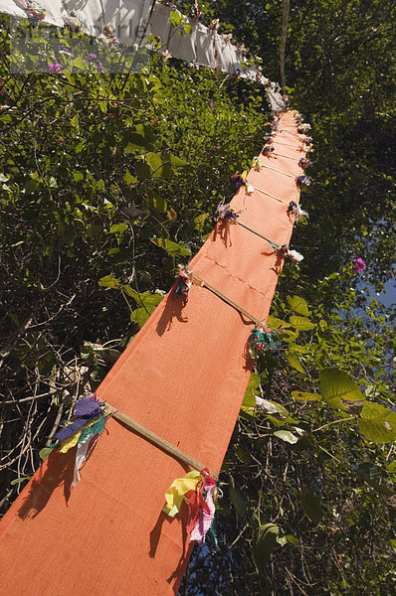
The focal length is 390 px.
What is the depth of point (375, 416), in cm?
95.5
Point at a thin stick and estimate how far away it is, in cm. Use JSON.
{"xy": [157, 440], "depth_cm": 92.2}
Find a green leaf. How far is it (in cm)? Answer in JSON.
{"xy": [264, 545], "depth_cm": 106.9}
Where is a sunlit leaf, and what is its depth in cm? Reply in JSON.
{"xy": [338, 388], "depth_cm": 98.3}
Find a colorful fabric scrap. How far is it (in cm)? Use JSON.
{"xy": [83, 431], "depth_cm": 81.8}
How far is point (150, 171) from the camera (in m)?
1.315
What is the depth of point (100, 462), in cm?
85.0
